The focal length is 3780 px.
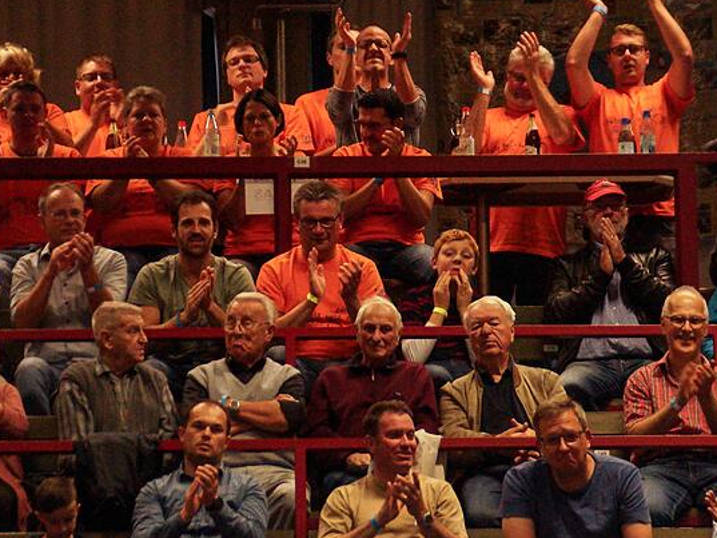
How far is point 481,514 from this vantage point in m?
13.2

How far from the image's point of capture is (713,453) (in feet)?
44.7

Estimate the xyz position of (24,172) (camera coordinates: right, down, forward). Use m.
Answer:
(-1.28, -0.37, 14.43)

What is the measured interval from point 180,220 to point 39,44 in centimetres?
901

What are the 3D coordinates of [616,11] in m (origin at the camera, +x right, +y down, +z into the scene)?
(1.59, -1.59, 23.27)

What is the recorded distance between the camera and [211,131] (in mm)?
16046

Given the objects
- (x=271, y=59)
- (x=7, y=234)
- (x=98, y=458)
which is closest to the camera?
(x=98, y=458)

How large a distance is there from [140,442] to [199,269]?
63.8 inches

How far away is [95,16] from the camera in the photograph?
923 inches

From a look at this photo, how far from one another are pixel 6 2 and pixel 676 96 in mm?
7956

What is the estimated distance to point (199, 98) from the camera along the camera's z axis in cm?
2341

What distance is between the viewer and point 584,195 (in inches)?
636

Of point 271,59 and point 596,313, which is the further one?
point 271,59

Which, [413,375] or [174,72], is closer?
[413,375]

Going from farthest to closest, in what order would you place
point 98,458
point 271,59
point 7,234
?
point 271,59
point 7,234
point 98,458

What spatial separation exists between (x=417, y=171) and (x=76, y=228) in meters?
1.32

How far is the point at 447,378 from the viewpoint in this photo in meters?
14.3

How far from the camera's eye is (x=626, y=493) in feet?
40.8

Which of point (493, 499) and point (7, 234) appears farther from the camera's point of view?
point (7, 234)

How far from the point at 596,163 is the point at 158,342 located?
1.81 m

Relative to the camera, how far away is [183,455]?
43.5 ft

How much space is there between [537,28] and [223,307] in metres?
9.20

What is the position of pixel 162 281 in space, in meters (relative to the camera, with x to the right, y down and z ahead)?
(-0.76, 0.05, 14.60)
